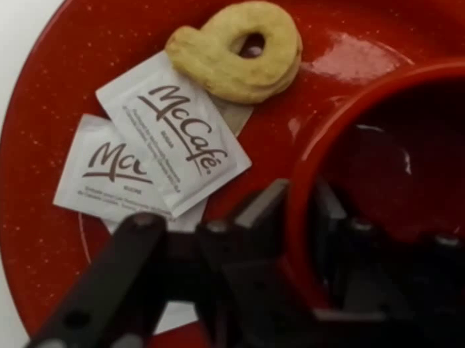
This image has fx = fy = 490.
1. Checking: how far is the pale tan looped biscuit seen at (240, 79) from my camera right now? Use a full sentence.
Along the camera's viewing axis, the pale tan looped biscuit seen at (240, 79) is 20 centimetres out.
2. teleop here, will the pale tan looped biscuit seen at (240, 79) fit between the pads at 3 centimetres open? Answer yes or no.
no
